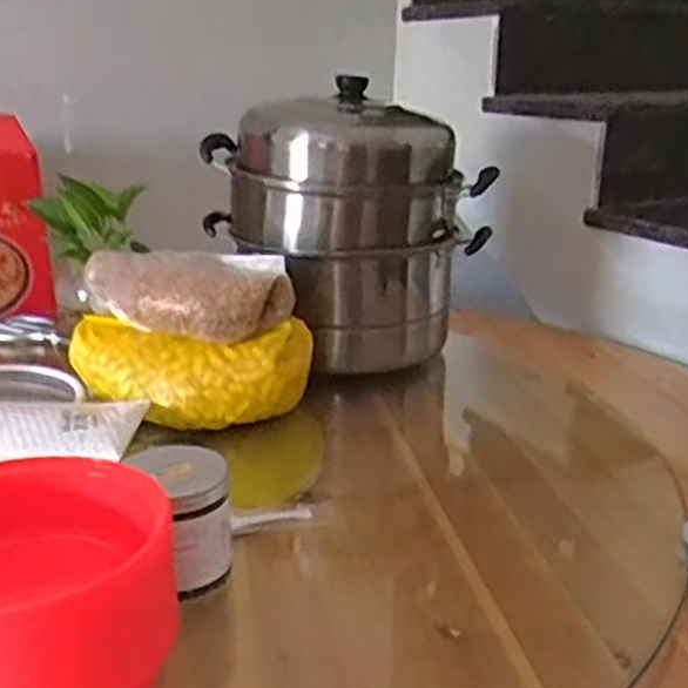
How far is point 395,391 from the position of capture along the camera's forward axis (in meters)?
1.079

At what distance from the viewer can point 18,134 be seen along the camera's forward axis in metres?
1.279

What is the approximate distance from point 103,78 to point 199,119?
28.2cm

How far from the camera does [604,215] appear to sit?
50.65 inches

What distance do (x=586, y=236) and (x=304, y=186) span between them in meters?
0.522

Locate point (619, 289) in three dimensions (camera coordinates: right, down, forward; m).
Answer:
(0.420, -0.083, 1.300)

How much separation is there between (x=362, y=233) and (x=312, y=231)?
0.197 ft

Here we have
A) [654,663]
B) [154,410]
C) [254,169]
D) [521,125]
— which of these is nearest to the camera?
[654,663]

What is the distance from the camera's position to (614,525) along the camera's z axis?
2.500 ft

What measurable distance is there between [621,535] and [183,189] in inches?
49.01

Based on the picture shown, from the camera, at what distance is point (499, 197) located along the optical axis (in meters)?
1.439

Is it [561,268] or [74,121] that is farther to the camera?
[74,121]

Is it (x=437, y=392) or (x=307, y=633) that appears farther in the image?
(x=437, y=392)

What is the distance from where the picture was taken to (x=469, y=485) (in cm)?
84.7

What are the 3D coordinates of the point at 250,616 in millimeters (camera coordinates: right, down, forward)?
(-71, 209, 645)

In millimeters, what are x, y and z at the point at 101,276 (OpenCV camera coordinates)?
(-267, -74, 940)

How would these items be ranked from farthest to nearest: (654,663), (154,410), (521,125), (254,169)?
(521,125) → (254,169) → (154,410) → (654,663)

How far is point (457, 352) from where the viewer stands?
47.93 inches

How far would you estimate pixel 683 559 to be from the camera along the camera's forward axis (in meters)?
0.693

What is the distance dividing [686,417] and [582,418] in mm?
123

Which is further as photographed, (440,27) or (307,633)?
(440,27)

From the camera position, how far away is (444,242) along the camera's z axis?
104.7cm

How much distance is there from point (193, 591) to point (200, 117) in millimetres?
1238
